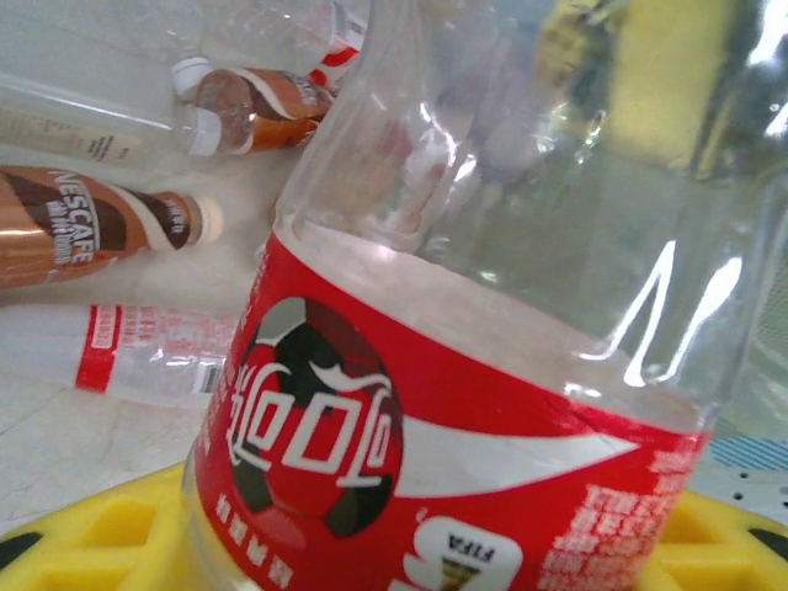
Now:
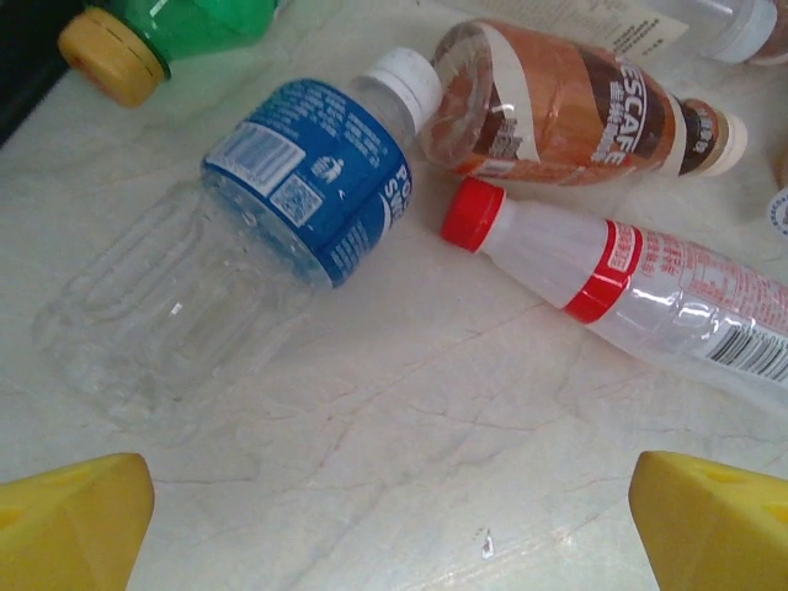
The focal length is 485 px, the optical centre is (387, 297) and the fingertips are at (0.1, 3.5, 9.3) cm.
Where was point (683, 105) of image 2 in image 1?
[152, 200]
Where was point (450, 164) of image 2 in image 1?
out of view
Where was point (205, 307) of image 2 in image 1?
out of view
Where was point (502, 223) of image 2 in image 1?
out of view
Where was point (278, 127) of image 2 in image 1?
out of view
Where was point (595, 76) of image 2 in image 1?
[29, 200]
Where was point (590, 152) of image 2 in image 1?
[50, 259]
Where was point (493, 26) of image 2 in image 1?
out of view
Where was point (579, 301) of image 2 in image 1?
[82, 379]
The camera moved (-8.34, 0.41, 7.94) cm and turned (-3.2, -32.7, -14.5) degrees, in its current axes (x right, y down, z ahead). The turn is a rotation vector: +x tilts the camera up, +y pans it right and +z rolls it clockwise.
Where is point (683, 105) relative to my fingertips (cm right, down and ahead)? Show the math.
Match in image 1: (152, 200)
Lens distortion: small
With the camera's turn undone = (152, 200) rotated by (3.2, 32.7, 14.5) degrees = (474, 162)
Disparity in x = 474 - 683 = -209 px
Pixels from centre = 474 - 387 = 87 px
Depth = (focal length × move right - pixels from centre × move ahead) / disparity = (485 × (-8.34) - 87 × 7.94) / (-209) = (-4044.9 - 690.78) / (-209) = -4735.68 / (-209) = 22.7 cm
Right of the camera ≈ 14.1 cm
Down from the camera ≈ -9.1 cm
From the fingertips = (right, down, depth) - fingertips = (14.1, -9.1, 22.7) - (0.1, 3.5, 9.3) = (14.0, -12.6, 13.4) cm
Would closing now pinch that exact spot? no
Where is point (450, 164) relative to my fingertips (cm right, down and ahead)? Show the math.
Match in image 1: out of view, so can't triangulate
Depth by eye ≈ 19.1 cm
Right of the camera = (x - centre x) × depth / focal length = (450 - 387) × 19.1 / 485 = 2.5 cm
Down from the camera = (y - centre y) × depth / focal length = (164 - 297) × 19.1 / 485 = -5.2 cm
From the fingertips = (right, down, depth) - fingertips = (2.5, -5.2, 19.1) - (0.1, 3.5, 9.3) = (2.4, -8.7, 9.8) cm
Would closing now pinch that exact spot? no
